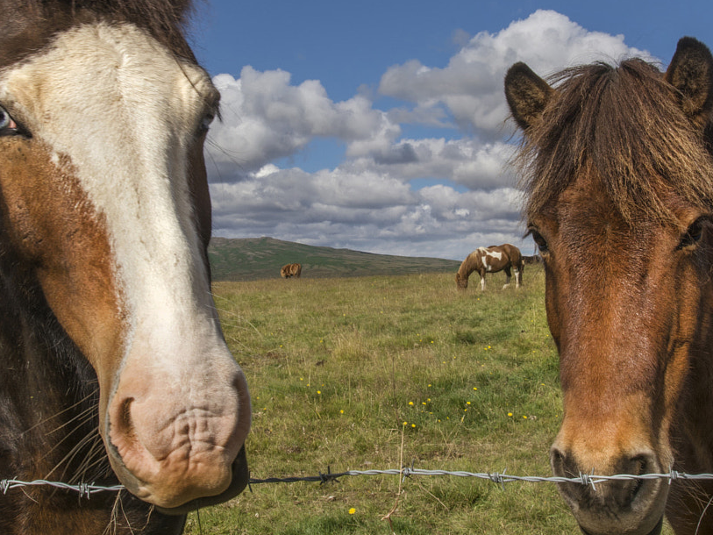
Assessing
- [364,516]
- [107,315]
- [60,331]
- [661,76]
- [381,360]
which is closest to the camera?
[107,315]

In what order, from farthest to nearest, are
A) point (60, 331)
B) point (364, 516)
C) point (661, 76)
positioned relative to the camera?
point (364, 516) → point (661, 76) → point (60, 331)

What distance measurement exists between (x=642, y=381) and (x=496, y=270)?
87.8 feet

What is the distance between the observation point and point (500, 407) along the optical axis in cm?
861

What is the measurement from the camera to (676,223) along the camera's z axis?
7.02 ft

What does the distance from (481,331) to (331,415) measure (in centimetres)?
594

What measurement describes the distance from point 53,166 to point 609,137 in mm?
1566

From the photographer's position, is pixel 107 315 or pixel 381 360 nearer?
pixel 107 315

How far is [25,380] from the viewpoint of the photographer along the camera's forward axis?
7.16ft

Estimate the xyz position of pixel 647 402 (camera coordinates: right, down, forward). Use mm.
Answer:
(785, 358, 1982)

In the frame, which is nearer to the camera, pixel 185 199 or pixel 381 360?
pixel 185 199

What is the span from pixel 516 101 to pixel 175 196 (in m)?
1.51

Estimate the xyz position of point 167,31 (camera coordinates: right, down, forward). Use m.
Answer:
(-0.51, -0.64, 1.93)

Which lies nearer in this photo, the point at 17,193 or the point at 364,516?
the point at 17,193

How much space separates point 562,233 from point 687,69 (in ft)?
2.32

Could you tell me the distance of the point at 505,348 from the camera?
11812 millimetres

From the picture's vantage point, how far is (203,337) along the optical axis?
1.48 metres

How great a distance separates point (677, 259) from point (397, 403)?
665 cm

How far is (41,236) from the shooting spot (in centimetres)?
180

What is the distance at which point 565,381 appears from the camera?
7.03ft

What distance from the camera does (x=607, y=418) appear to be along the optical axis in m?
1.93

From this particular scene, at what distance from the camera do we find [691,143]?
87.0 inches

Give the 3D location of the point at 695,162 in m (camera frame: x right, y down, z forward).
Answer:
(1.04, -0.32, 2.18)
